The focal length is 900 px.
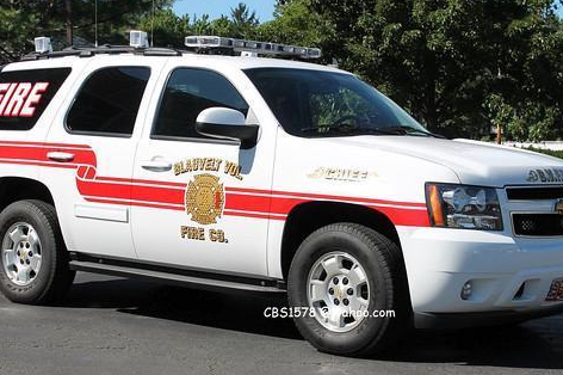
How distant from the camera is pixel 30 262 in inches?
290

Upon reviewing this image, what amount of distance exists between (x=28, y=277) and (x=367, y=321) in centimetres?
320

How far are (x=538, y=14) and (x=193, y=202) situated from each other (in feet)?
51.2

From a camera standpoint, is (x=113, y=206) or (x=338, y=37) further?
(x=338, y=37)

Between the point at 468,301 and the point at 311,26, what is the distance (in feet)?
53.6

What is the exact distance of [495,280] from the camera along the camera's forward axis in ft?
17.4

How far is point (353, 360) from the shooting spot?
564 centimetres

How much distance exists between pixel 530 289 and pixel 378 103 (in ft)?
6.66

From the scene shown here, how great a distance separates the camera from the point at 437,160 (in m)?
5.44

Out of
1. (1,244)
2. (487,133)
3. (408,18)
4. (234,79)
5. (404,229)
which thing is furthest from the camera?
(487,133)

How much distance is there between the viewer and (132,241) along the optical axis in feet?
21.6

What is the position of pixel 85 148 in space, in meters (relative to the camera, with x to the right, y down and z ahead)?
(-1.50, -0.30, 6.89)

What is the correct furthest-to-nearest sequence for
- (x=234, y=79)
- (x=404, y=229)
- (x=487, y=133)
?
(x=487, y=133), (x=234, y=79), (x=404, y=229)

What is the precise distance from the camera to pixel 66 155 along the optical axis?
6.98m

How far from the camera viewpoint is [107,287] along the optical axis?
334 inches

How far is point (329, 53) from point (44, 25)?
758 centimetres

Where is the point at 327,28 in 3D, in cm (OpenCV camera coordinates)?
(102, -353, 2001)

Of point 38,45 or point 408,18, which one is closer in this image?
point 38,45

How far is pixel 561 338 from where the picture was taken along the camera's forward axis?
640 cm

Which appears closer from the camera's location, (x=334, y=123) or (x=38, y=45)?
(x=334, y=123)

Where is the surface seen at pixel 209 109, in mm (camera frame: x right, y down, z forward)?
(-480, -520, 6005)

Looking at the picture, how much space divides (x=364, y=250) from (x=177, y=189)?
5.06ft

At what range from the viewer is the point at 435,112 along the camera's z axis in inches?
825
